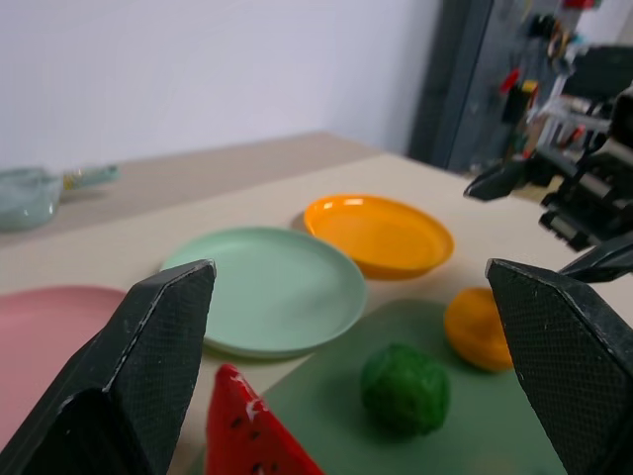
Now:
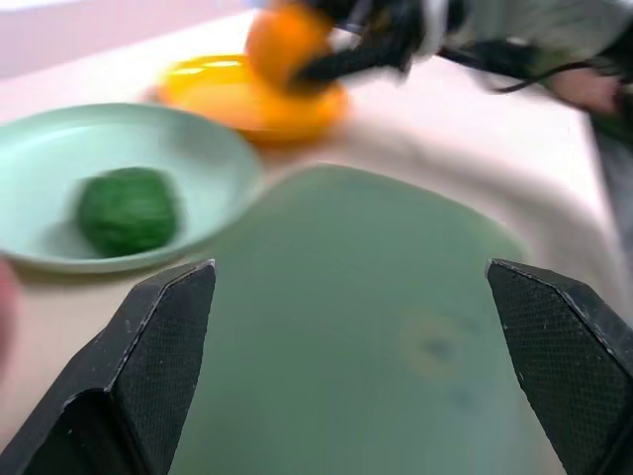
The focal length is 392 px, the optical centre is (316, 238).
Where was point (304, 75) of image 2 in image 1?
moved
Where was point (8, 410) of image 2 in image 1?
hidden
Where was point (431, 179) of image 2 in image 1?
hidden
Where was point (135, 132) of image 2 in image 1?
[279, 251]
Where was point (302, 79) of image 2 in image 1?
moved
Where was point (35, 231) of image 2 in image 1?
hidden
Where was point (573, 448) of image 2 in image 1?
on the gripper
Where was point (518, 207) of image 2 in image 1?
hidden
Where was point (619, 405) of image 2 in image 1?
on the gripper
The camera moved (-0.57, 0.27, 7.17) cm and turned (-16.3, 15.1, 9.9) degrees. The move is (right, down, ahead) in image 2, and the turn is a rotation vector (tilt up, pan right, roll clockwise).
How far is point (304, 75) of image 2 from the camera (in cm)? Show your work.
In image 1: it moved, so can't triangulate
Estimated depth ≈ 26.7 cm
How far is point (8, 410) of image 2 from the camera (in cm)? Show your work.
In image 1: hidden, so can't triangulate
Estimated depth ≈ 16.4 cm
